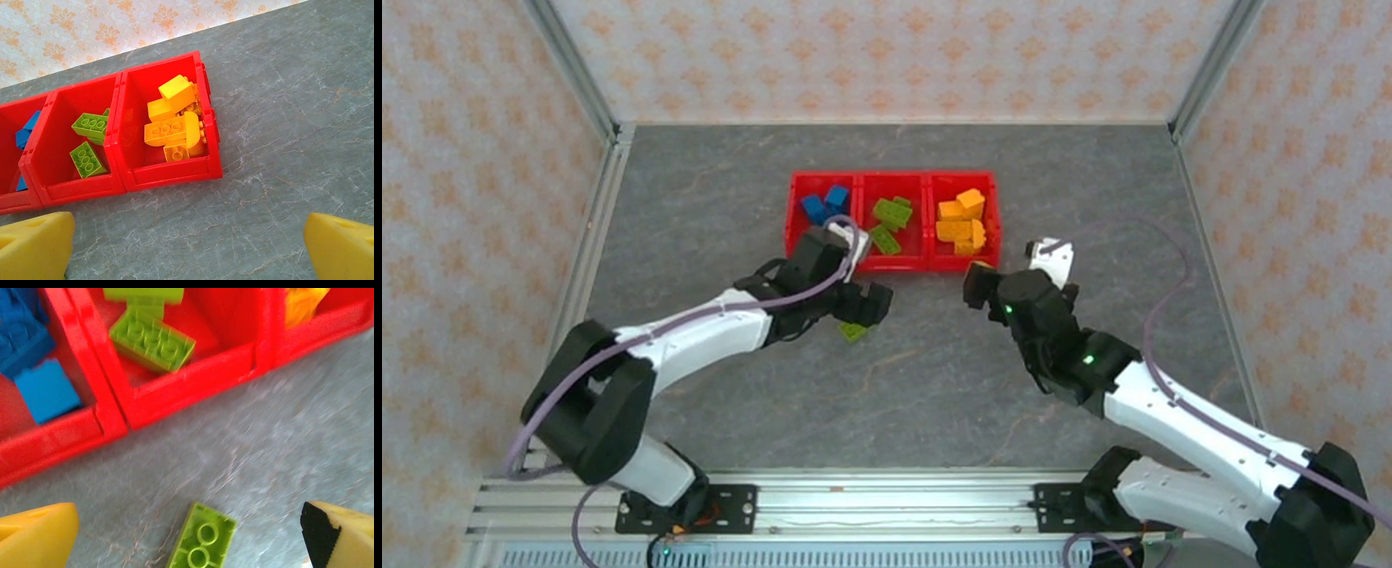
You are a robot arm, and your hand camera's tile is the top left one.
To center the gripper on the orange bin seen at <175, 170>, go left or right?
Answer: Left.
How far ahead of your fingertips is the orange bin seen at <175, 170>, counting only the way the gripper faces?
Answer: 15.7 centimeters.
